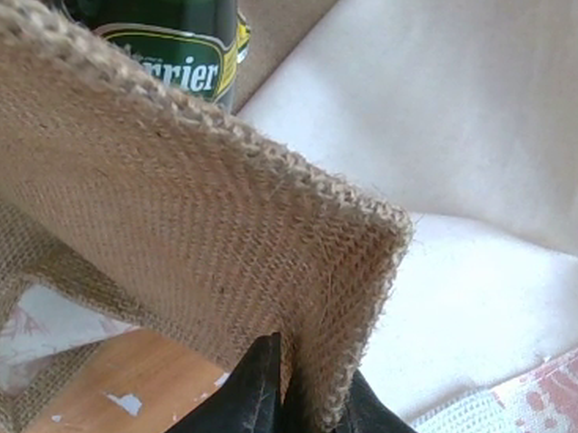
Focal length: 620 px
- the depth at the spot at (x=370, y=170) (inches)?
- Approx. 11 inches.
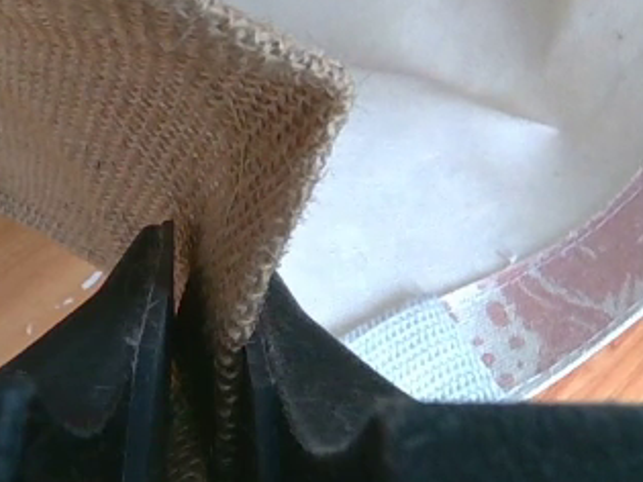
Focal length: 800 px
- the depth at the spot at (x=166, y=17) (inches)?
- Approx. 3 inches.
